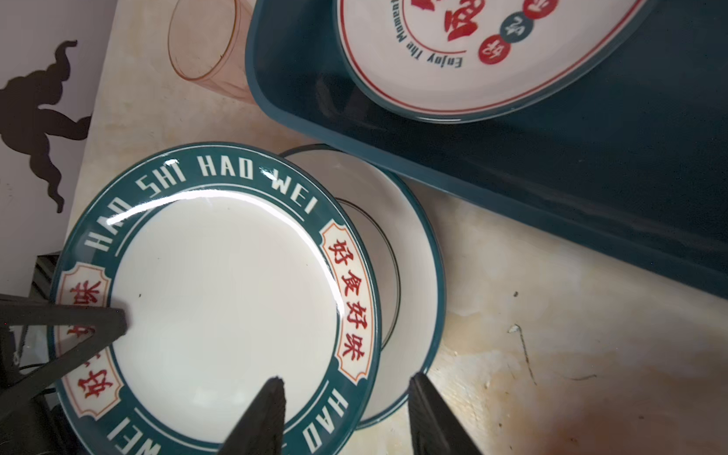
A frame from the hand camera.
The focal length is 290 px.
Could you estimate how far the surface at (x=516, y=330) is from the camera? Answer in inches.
7.8
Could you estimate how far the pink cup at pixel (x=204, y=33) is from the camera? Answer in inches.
8.1
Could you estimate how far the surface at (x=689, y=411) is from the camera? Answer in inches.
6.6
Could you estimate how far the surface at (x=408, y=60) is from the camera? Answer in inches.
8.1
